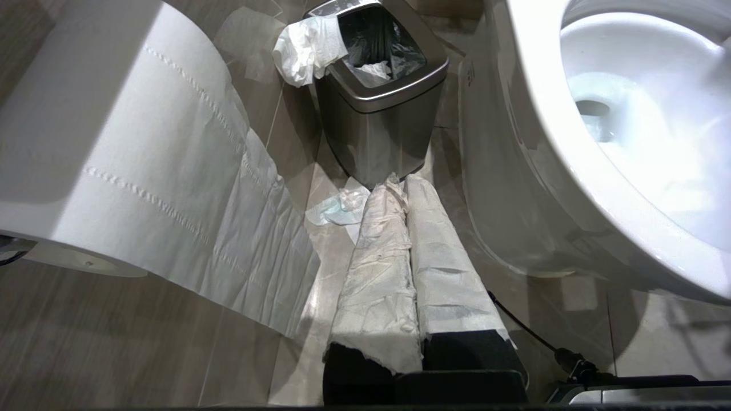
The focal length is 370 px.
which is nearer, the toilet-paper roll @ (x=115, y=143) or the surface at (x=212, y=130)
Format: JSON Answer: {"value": "toilet-paper roll @ (x=115, y=143)"}
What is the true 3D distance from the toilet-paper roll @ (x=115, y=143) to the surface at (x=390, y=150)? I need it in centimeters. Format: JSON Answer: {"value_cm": 57.6}
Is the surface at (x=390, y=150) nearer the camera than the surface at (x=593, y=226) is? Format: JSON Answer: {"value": false}
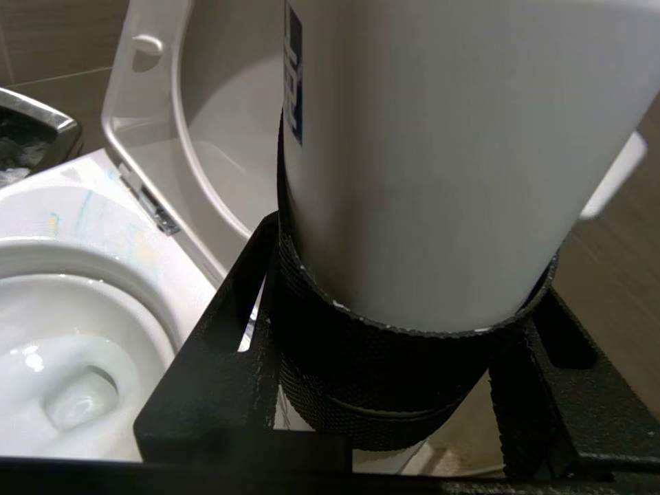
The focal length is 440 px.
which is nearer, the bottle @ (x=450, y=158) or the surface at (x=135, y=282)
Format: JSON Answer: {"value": "bottle @ (x=450, y=158)"}
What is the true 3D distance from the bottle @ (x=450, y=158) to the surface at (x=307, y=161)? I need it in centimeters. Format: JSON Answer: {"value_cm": 2.4}
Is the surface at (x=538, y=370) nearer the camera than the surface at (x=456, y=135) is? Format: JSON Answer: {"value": false}
